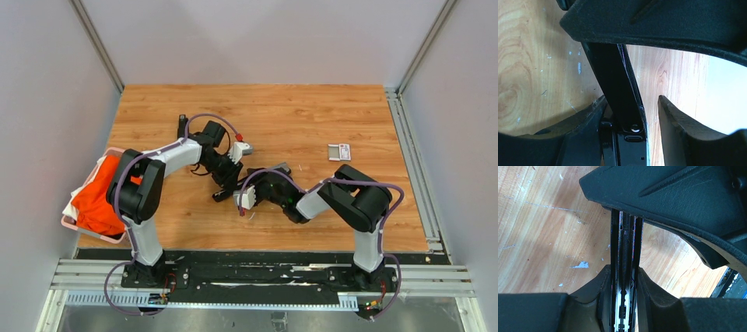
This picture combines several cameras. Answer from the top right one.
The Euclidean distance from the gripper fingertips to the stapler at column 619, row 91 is 4.7 centimeters.
